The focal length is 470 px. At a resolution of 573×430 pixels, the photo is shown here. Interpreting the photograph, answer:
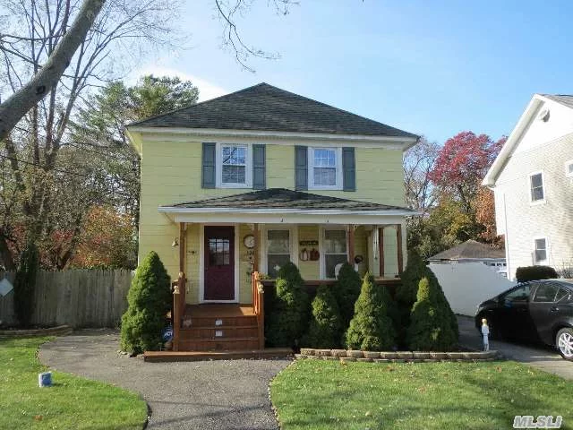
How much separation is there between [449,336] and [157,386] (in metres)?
5.55

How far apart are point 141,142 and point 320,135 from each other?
16.8ft

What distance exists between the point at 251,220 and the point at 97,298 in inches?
245

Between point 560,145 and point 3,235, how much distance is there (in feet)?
69.9

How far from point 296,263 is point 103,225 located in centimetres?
1255

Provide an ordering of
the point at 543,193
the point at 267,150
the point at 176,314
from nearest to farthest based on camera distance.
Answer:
the point at 176,314 < the point at 267,150 < the point at 543,193

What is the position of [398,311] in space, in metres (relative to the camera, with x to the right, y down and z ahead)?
(2.43, 2.08, 10.05)

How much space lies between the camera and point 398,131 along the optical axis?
14.0 meters

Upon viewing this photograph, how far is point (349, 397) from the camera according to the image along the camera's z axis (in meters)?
6.09

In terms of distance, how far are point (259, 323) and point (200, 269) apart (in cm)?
359

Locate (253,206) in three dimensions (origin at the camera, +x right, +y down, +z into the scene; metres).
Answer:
(-0.81, -0.21, 11.48)

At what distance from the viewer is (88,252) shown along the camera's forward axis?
2231 cm

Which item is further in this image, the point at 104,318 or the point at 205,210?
the point at 104,318

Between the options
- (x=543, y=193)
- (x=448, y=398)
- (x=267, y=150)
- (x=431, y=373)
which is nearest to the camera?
(x=448, y=398)

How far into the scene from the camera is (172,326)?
1052cm

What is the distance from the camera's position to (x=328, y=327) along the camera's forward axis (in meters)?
9.41

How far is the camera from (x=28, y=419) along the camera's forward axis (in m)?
5.29

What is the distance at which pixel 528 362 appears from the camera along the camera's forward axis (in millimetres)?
8500

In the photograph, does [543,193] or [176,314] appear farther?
[543,193]

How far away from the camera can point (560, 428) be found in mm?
4961

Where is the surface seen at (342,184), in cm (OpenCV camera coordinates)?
(165, -91, 1377)

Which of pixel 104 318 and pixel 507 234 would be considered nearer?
pixel 104 318

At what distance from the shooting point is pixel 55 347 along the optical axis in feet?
35.2
